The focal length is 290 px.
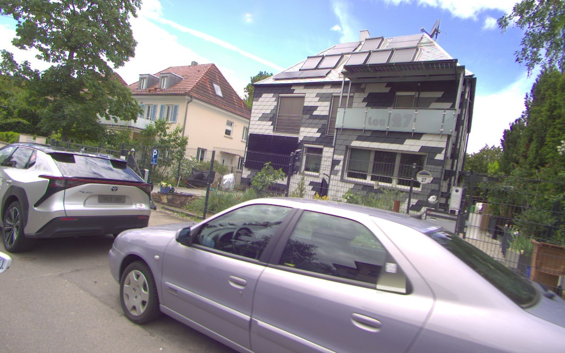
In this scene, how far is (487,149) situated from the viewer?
111ft

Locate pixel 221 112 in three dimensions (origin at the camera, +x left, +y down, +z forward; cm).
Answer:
(541, -605, 2532)

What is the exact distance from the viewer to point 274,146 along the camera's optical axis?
17.2 metres

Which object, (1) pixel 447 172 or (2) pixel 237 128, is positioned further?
(2) pixel 237 128

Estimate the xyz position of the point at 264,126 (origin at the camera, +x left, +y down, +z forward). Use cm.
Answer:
(119, -341, 1787)

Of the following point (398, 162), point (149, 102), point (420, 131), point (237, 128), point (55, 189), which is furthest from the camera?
point (237, 128)

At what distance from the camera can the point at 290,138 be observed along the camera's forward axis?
16743 mm

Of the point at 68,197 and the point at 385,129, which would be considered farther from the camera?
the point at 385,129

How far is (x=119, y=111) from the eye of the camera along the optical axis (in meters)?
18.4

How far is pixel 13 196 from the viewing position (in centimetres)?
430

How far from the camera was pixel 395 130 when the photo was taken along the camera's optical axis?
12.4 metres

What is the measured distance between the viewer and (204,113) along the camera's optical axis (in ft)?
78.6

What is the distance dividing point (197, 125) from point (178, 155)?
4969mm

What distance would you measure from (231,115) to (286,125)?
414 inches

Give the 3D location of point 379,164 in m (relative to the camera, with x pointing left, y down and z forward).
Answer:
(-4.34, -0.87, 13.17)

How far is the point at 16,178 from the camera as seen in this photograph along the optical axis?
171 inches

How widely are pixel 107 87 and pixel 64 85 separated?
8.52ft

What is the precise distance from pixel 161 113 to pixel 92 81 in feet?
25.4

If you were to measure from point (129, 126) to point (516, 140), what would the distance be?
26.1m

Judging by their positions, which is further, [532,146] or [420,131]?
[420,131]

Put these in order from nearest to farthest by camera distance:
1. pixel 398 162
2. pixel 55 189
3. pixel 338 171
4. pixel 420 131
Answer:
pixel 55 189 < pixel 420 131 < pixel 398 162 < pixel 338 171

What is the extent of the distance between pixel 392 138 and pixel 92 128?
16.2 metres

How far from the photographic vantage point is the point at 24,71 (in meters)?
15.3
